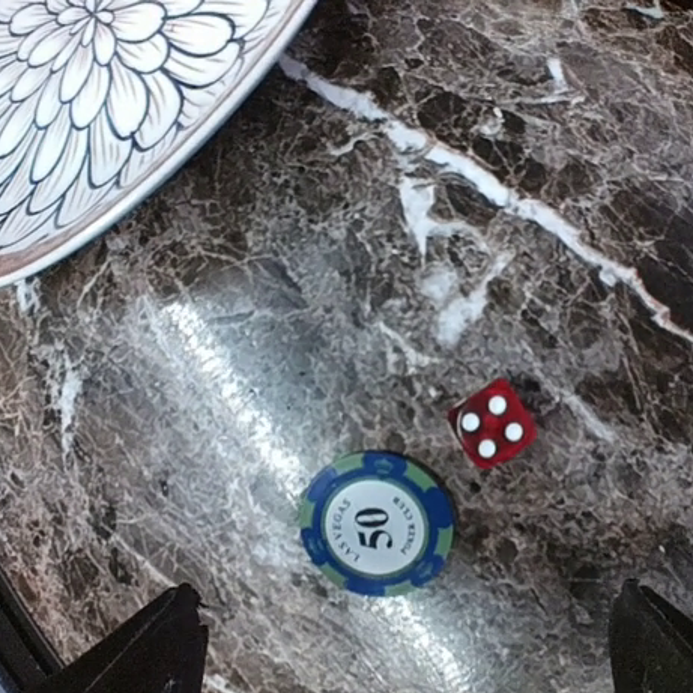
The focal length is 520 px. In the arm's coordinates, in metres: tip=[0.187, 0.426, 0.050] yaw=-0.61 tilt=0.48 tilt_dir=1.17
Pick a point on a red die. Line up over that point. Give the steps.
Red die: pixel (490, 421)
Spot straight below the gripper: (420, 567)
Gap right in the picture ≈ 0.017 m
Gap up in the picture ≈ 0.039 m
Picture right, in the arm's axes = (cos(yaw), sin(yaw)) = (cos(-0.61), sin(-0.61)) = (0.820, -0.573)
Picture up, in the arm's axes = (-sin(yaw), cos(yaw)) = (0.573, 0.820)
Move = gap right × picture right + gap up × picture up = 0.017 × (0.820, -0.573) + 0.039 × (0.573, 0.820) = (0.036, 0.022) m
Goal = tip + move = (0.187, 0.426) + (0.036, 0.022) = (0.223, 0.448) m
Distance to move = √(0.036² + 0.022²) = 0.042 m
Lined up before moving (within 0.02 m)? 0.042 ≥ 0.02, so no
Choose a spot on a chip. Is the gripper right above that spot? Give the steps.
Chip: pixel (375, 511)
Spot straight below the gripper: (420, 567)
Gap right in the picture ≈ -0.011 m
Gap up in the picture ≈ 0.014 m
Picture right, in the arm's axes = (cos(yaw), sin(yaw)) = (cos(-0.61), sin(-0.61)) = (0.820, -0.573)
Picture up, in the arm's axes = (-sin(yaw), cos(yaw)) = (0.573, 0.820)
Move = gap right × picture right + gap up × picture up = -0.011 × (0.820, -0.573) + 0.014 × (0.573, 0.820) = (-0.001, 0.018) m
Goal = tip + move = (0.187, 0.426) + (-0.001, 0.018) = (0.186, 0.444) m
Distance to move = √((-0.001)² + 0.018²) = 0.018 m
Lined up (within 0.02 m)? 0.018 < 0.02, so yes
